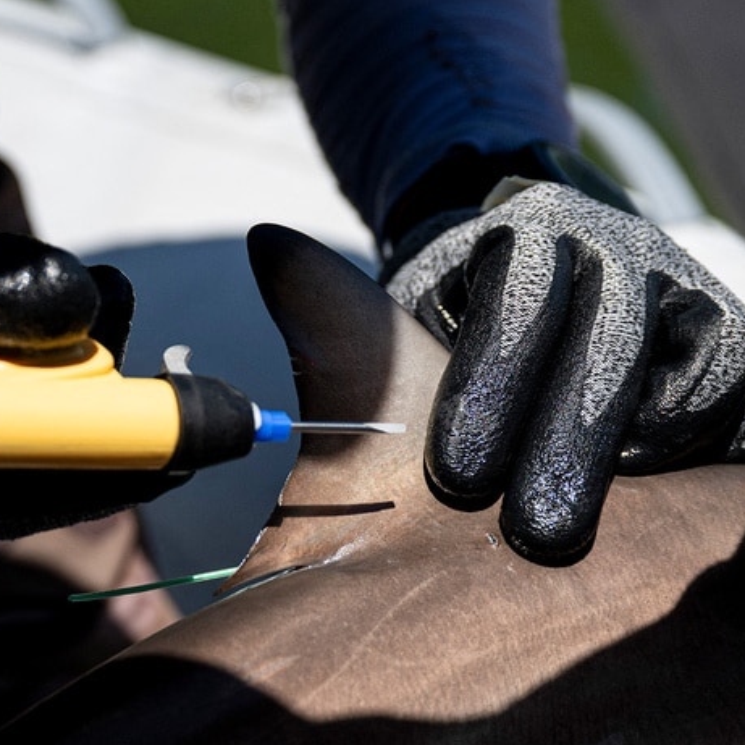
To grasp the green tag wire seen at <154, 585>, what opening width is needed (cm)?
0.2 cm

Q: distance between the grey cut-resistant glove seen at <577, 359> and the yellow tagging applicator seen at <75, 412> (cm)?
14.8 cm

